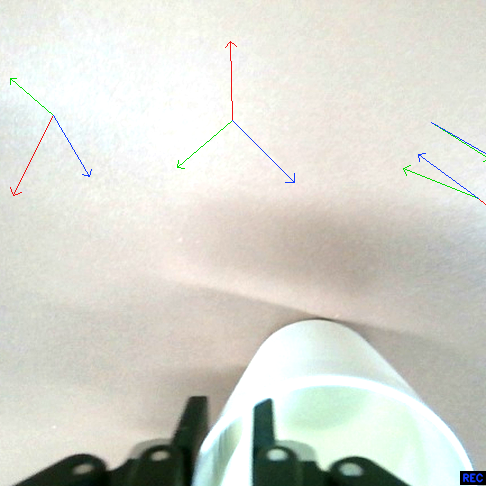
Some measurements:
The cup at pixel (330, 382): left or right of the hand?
right
